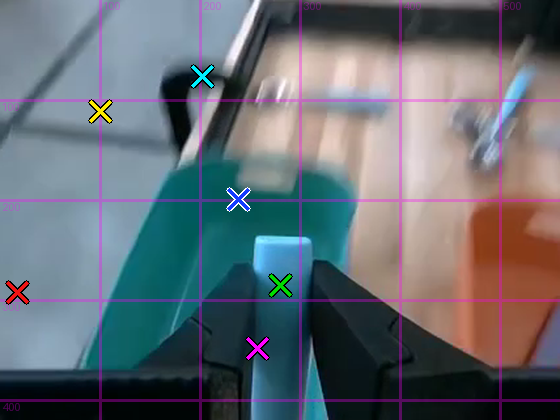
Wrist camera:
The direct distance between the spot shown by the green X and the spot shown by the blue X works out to 0.263 m.
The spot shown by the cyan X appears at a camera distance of 0.457 m.
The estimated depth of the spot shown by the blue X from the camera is 0.354 m.
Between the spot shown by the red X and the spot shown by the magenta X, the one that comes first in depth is the spot shown by the magenta X.
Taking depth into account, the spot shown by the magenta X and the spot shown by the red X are 1.453 m apart.
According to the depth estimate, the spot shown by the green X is 0.094 m from the camera.
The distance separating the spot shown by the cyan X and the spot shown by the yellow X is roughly 1.516 m.
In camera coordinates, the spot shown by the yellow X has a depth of 1.776 m.
